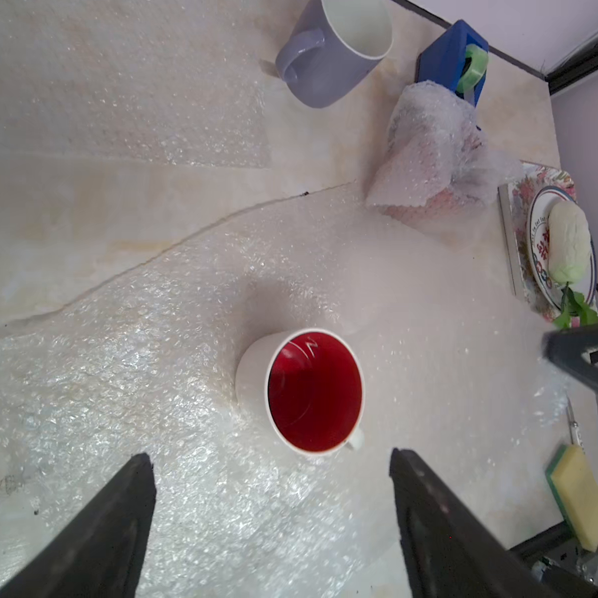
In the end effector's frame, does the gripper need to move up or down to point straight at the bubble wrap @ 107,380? Down.
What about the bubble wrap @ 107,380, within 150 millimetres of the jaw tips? No.
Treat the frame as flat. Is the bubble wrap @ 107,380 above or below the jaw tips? Above.
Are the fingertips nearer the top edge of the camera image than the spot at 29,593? Yes.
